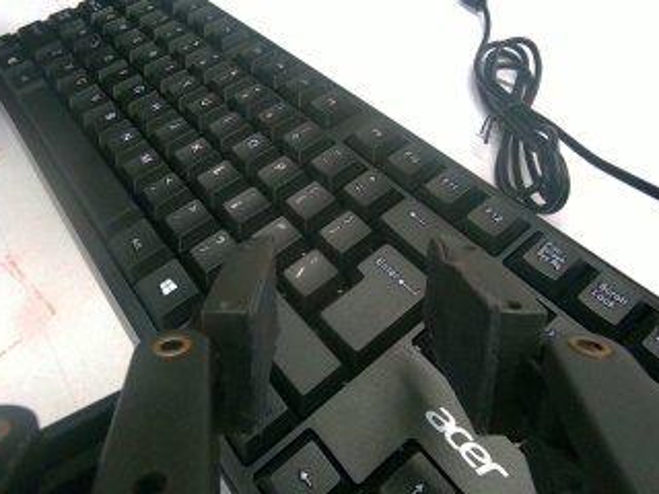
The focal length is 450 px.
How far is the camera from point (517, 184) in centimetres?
18.6

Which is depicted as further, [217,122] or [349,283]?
[217,122]

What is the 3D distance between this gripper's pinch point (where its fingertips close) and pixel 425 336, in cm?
3.6

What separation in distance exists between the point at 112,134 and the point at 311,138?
3.49 inches

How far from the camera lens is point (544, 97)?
226 millimetres

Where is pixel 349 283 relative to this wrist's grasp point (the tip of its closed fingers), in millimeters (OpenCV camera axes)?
(2, 5, 32)

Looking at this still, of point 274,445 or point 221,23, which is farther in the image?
point 221,23

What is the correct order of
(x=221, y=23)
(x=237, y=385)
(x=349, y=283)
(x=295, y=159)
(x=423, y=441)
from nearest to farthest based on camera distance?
(x=237, y=385) < (x=423, y=441) < (x=349, y=283) < (x=295, y=159) < (x=221, y=23)

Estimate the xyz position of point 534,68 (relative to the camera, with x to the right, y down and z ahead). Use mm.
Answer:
(101, -88, 223)

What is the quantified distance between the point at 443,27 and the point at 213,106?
6.12 inches

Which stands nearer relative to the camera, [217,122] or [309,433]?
[309,433]

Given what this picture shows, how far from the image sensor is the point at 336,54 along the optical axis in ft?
0.835

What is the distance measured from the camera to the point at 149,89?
20.8 centimetres

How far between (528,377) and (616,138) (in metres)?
0.180

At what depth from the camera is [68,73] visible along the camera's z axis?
222mm

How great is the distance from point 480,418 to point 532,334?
0.017m

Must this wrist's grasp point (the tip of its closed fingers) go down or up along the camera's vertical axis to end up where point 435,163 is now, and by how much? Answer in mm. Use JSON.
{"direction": "up", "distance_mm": 37}

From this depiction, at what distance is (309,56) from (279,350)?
187 mm

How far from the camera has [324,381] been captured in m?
0.124

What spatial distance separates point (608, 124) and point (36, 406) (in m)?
0.260

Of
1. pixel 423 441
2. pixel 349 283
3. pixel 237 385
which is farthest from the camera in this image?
pixel 349 283

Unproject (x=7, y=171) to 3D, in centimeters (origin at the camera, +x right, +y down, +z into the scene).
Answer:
(-15.5, -3.6, 20.8)

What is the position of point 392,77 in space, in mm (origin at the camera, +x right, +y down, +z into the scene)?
(33, -91, 241)

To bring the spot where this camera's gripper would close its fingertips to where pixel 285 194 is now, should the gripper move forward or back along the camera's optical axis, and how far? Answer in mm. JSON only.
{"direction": "forward", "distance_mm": 54}

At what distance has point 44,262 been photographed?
0.175 m

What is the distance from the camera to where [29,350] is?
0.152 m

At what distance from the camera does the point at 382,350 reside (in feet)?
0.430
